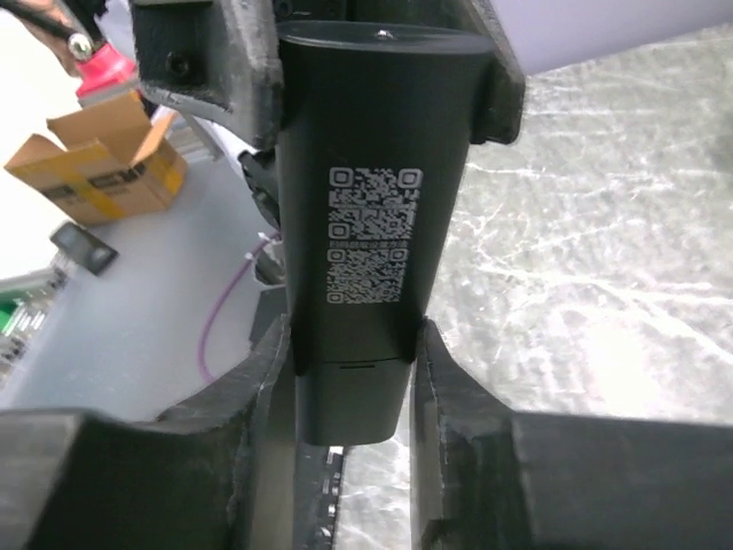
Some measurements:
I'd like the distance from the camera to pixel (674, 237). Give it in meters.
Depth: 0.383 meters.
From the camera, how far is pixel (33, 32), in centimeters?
It's about 116.4 centimeters away.
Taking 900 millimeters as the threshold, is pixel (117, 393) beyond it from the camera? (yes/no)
no
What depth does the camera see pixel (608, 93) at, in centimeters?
Its depth is about 52.1 centimeters.
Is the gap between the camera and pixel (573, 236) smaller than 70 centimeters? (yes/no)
yes
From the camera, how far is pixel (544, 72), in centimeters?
Estimated at 59.2 centimeters.
